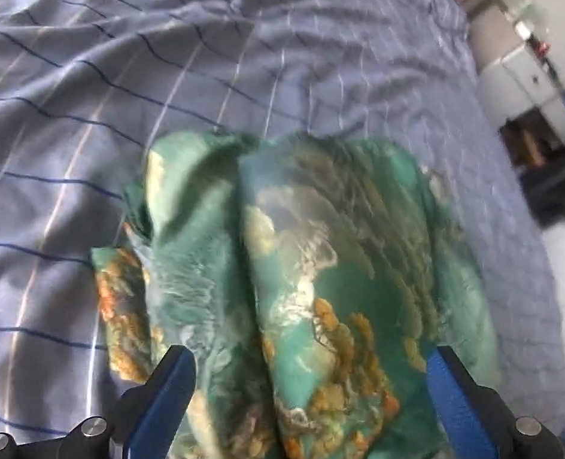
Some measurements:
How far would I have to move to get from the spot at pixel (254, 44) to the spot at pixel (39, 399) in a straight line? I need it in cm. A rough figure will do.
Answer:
39 centimetres
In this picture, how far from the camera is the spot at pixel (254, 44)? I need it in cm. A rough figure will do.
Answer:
39 centimetres
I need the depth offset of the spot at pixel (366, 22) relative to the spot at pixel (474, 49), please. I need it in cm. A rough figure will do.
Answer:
-85 centimetres
